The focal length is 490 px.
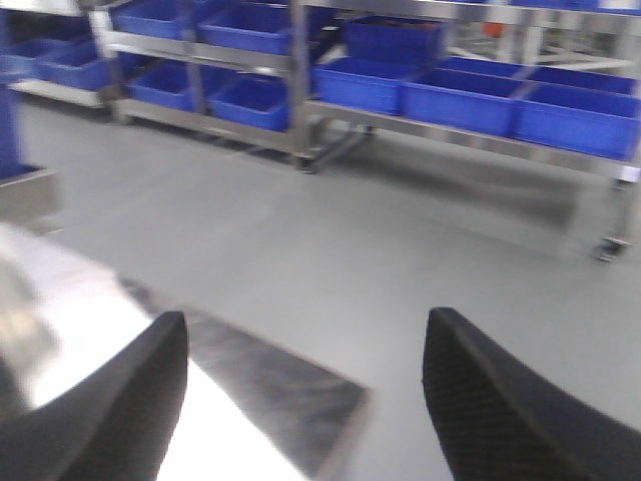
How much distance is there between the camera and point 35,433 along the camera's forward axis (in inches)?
2.72

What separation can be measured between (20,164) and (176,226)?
129.3 centimetres

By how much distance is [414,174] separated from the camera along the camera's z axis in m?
2.54

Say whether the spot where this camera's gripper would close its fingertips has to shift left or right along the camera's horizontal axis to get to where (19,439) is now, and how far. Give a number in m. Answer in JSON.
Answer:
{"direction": "left", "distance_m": 0.040}

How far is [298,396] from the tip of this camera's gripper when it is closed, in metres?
0.29

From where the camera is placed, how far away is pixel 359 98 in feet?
7.25

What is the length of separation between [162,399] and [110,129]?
3194 millimetres

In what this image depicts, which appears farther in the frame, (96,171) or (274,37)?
(96,171)

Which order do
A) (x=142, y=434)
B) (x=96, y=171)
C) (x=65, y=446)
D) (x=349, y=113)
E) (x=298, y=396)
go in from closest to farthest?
1. (x=65, y=446)
2. (x=142, y=434)
3. (x=298, y=396)
4. (x=349, y=113)
5. (x=96, y=171)

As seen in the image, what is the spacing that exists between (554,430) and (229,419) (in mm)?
334

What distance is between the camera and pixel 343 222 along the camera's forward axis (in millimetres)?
2111

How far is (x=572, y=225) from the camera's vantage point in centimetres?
212.6

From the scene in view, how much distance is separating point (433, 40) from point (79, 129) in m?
2.10

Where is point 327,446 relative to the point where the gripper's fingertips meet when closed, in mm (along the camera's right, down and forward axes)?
(11, 130, 231)

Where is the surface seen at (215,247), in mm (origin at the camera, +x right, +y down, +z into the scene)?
(-372, 110, 1940)

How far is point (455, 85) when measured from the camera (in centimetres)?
225.9

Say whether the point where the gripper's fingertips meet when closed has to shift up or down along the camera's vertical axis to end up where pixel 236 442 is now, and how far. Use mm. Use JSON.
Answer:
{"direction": "down", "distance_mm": 128}

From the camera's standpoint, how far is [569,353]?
148.6 centimetres

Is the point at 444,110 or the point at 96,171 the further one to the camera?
the point at 96,171

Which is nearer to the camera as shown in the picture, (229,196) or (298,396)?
(298,396)

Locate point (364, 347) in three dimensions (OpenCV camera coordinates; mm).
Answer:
(160, 385, 1488)

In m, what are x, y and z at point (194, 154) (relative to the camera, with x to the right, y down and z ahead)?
(-0.633, -0.351, 2.708)

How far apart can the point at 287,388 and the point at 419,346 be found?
3.865ft

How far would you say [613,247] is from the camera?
1873mm

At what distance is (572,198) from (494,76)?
69.1 centimetres

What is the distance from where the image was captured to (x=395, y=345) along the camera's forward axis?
59.01 inches

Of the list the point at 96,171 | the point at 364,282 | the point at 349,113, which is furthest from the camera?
the point at 96,171
